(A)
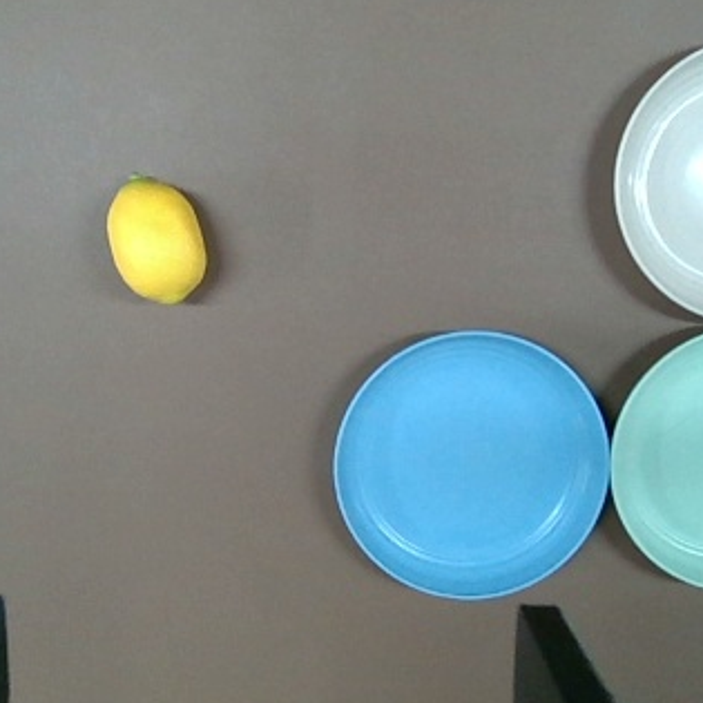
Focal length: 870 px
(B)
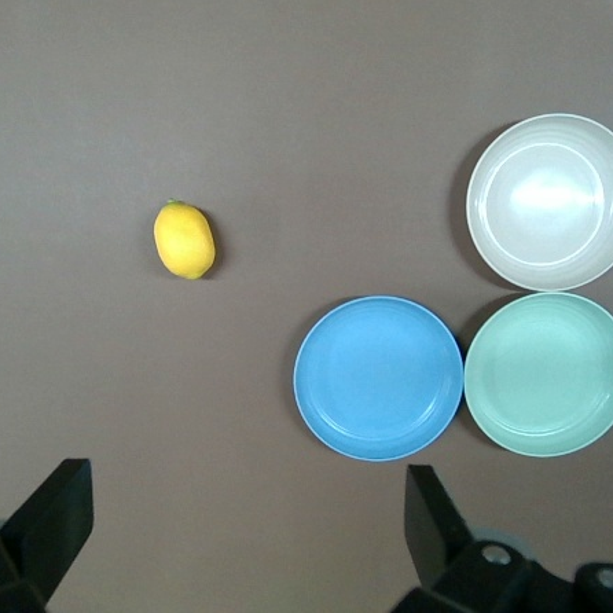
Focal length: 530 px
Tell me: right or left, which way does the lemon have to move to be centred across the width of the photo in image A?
right

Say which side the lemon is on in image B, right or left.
left

